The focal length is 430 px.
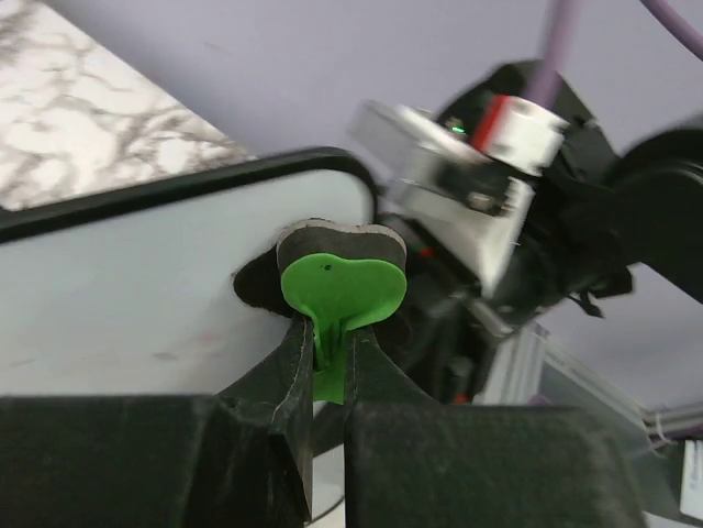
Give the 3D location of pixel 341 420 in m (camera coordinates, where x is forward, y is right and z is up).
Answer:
(0.212, -0.007, -0.075)

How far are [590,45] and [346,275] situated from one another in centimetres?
38.5

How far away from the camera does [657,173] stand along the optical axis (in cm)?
16.0

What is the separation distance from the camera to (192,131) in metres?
0.523

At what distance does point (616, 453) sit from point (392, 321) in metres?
0.154

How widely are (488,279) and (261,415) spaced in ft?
0.437

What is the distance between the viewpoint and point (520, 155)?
0.151m

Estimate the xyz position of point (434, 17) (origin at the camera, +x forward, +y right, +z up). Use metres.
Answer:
(0.392, 0.074, 0.232)

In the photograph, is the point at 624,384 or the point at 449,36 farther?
the point at 624,384

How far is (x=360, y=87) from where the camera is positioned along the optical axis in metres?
0.470

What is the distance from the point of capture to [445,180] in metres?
0.140

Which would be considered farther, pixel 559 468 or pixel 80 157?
pixel 80 157

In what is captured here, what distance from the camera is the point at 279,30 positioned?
461mm

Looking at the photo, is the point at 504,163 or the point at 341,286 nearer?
the point at 341,286

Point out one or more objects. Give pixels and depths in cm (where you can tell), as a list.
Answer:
- green-handled eraser (338,288): 12.3 cm
- whiteboard (132,286)

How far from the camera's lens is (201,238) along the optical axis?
4.77 inches

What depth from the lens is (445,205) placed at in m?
0.148

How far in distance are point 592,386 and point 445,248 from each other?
544 mm
